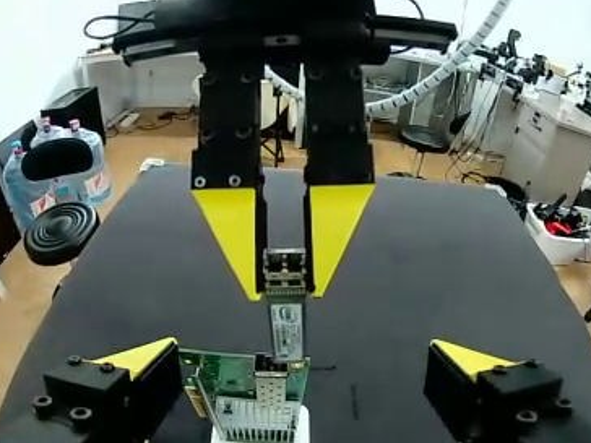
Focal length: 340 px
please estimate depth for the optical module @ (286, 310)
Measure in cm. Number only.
13.6
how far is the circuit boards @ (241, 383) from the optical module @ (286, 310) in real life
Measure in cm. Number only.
6.4
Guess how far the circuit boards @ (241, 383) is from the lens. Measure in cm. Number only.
16.7
